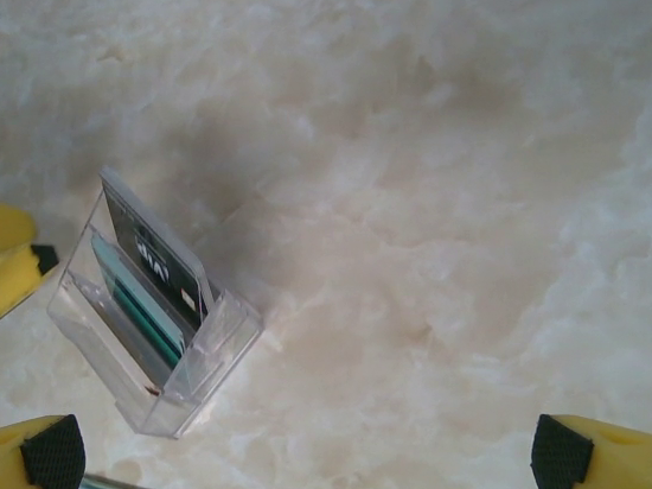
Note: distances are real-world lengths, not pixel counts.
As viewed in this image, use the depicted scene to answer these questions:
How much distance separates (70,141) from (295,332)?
243mm

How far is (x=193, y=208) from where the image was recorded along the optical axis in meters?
0.31

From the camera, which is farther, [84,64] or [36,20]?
[36,20]

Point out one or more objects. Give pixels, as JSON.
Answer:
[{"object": "holder", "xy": [193, 388]}]

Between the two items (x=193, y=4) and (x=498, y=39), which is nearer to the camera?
(x=498, y=39)

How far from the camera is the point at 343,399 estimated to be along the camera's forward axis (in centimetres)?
25.2

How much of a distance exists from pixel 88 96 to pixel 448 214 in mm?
291

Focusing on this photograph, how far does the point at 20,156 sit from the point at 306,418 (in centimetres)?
32.0

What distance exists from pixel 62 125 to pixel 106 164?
0.06 meters

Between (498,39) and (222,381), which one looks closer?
(498,39)

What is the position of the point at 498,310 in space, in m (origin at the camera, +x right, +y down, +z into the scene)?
(0.085, 0.033, 0.233)

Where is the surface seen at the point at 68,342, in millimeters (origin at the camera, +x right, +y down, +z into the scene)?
(-187, 71, 327)

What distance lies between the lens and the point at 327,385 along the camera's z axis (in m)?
0.26

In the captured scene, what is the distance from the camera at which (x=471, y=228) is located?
0.802 feet

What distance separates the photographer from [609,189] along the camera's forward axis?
0.23m

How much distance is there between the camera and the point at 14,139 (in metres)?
0.38

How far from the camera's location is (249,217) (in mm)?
291

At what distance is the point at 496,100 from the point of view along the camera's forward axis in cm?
25.1
